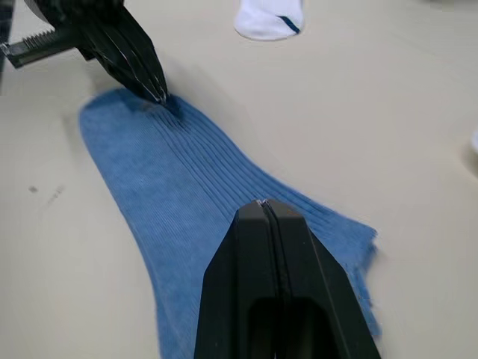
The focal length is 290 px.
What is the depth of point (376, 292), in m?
0.127
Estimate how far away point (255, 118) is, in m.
0.211
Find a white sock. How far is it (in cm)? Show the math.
Position in the image: (261, 19)
Opposite edges: (235, 20), (303, 20)
Apparent size = 303 − 235 = 68 px
Physical size ≈ 7.8 cm
Distance from the camera = focal length × physical size ÷ apparent size = 290 × 7.8 ÷ 68 = 33.3 cm
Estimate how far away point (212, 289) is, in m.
0.062
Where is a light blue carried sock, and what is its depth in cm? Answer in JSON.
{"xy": [178, 179], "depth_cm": 16.9}
